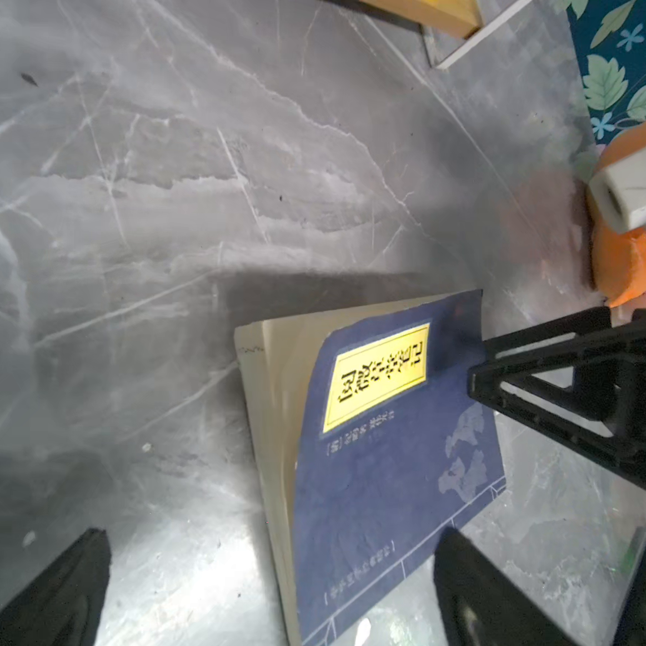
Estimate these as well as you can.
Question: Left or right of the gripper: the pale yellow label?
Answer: right

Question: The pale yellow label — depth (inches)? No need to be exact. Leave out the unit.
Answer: 7

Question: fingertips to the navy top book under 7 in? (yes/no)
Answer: yes

